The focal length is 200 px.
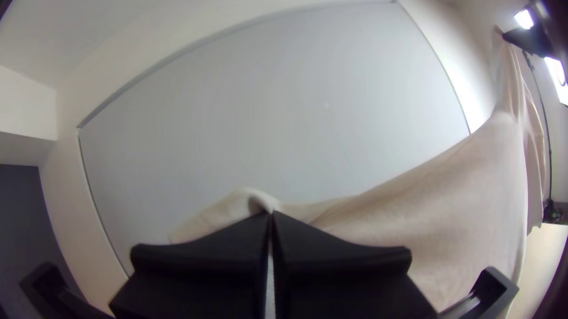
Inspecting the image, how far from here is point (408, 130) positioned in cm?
69.3

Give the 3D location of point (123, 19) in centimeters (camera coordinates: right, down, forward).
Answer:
(-80.6, -79.7, 69.0)

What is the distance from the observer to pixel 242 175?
2.211 feet

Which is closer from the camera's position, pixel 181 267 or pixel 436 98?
pixel 181 267

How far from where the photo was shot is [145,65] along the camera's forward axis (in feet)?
2.25

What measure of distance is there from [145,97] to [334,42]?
0.80 m

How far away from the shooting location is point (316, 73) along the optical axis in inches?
27.39

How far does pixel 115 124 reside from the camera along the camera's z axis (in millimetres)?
673

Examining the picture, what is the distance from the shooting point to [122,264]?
2.124 feet

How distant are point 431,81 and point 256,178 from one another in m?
0.96

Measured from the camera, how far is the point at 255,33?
27.53 inches

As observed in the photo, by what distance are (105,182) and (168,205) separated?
0.35 m

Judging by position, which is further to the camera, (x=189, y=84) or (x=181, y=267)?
(x=189, y=84)

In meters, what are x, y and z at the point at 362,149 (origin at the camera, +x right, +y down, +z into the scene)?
(0.335, -0.050, 0.685)

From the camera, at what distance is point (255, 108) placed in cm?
68.5

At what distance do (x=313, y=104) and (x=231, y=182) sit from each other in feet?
1.29

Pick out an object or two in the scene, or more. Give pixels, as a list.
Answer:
- cloth (438, 207)
